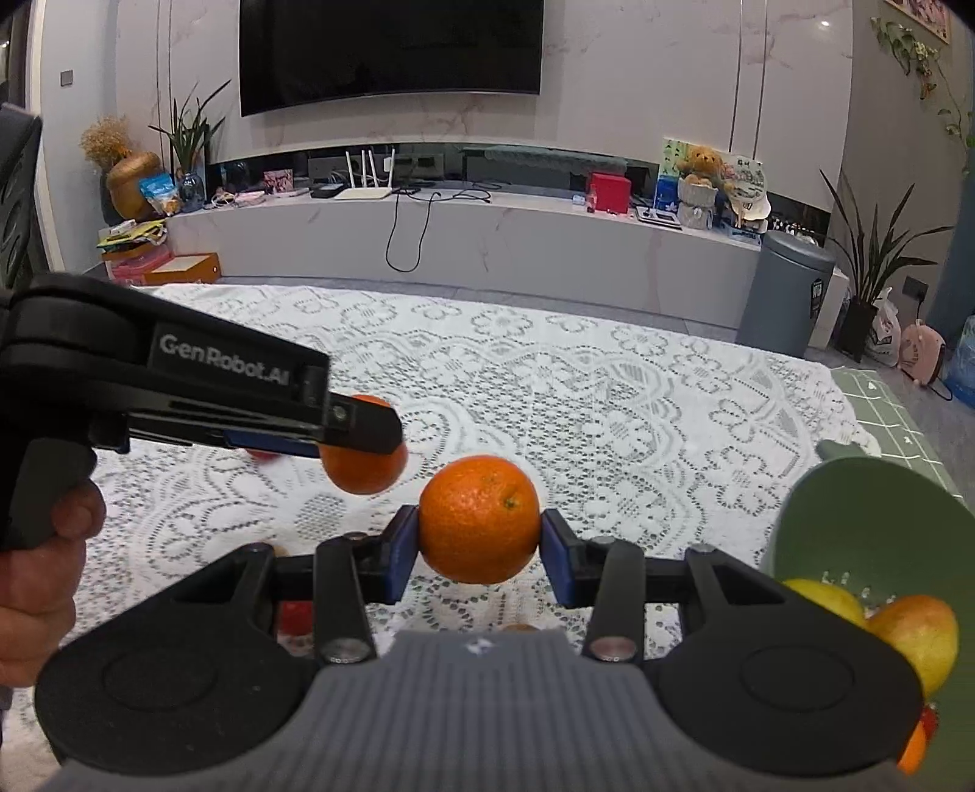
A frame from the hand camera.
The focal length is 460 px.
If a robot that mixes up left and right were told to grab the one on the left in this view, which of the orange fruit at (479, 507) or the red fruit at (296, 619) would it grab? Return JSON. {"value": "the orange fruit"}
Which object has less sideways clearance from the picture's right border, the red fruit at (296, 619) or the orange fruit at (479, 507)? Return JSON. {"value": "the orange fruit"}
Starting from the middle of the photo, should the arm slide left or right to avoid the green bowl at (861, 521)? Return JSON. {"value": "left"}
